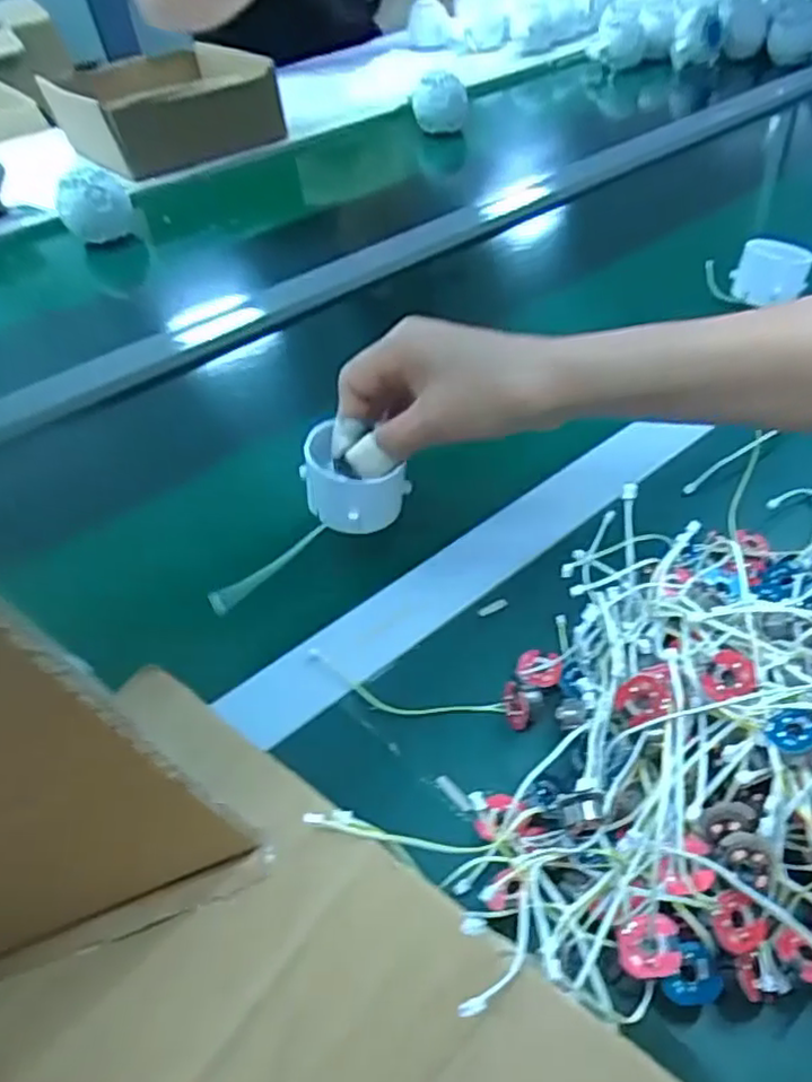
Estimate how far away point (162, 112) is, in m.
0.805
